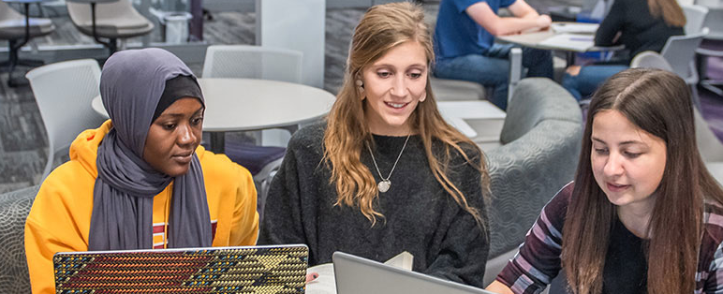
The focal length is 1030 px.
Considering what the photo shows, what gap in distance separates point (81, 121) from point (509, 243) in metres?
1.93

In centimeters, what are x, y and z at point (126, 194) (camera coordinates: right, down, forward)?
(-49, 10, 216)

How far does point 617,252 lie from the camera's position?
6.37 feet

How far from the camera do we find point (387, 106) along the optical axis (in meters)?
2.37

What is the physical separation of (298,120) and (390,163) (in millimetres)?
1608

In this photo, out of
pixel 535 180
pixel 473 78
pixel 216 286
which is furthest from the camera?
pixel 473 78

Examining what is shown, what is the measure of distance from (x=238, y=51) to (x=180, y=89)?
9.33ft

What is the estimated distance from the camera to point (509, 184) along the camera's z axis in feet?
10.5

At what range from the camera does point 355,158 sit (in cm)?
240

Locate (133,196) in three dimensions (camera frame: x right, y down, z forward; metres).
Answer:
(-0.48, 0.10, 2.17)

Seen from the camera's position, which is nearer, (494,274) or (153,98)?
(153,98)

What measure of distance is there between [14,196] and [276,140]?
9.35ft

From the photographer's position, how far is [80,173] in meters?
2.17

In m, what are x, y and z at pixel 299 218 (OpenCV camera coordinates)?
(-0.15, 0.17, 2.47)

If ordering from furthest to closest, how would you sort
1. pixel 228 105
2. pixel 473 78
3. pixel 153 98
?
pixel 473 78
pixel 228 105
pixel 153 98

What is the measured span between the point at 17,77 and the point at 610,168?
7005mm

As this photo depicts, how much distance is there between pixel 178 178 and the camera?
2235 millimetres

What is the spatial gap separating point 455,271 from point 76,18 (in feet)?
21.9

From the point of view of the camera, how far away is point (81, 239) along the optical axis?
2136mm

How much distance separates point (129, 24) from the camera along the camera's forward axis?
836 centimetres

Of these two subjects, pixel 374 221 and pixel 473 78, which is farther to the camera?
pixel 473 78

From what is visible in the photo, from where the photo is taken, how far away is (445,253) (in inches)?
97.0
